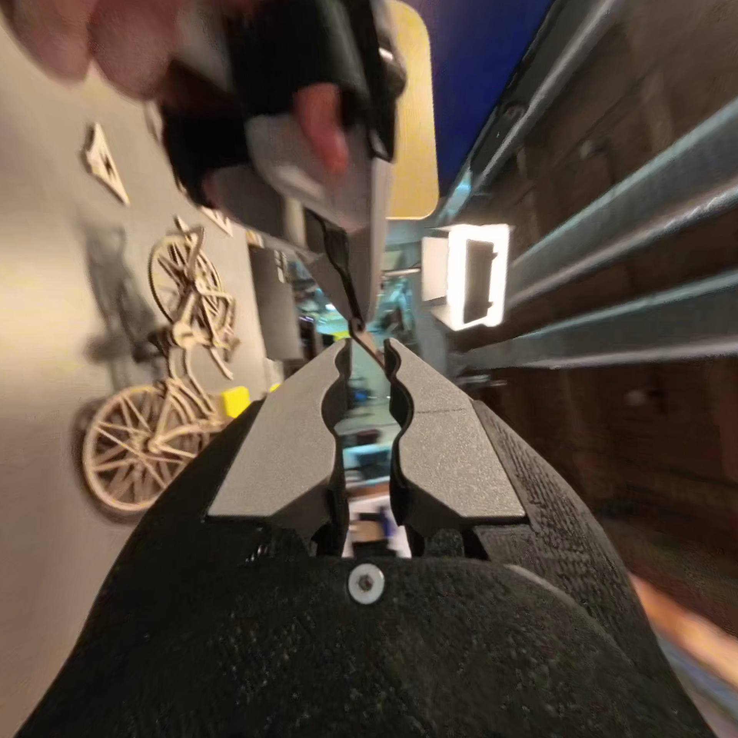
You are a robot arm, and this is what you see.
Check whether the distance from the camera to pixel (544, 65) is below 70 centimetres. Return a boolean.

False

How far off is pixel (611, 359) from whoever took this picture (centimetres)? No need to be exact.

Roughly 232 centimetres.

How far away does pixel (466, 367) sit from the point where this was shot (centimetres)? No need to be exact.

Roughly 489 centimetres.

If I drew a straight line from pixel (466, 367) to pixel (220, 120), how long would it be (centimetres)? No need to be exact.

Roughly 504 centimetres.

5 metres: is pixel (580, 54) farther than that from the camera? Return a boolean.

False

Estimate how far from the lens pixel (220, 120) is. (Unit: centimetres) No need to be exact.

Roughly 11 centimetres.

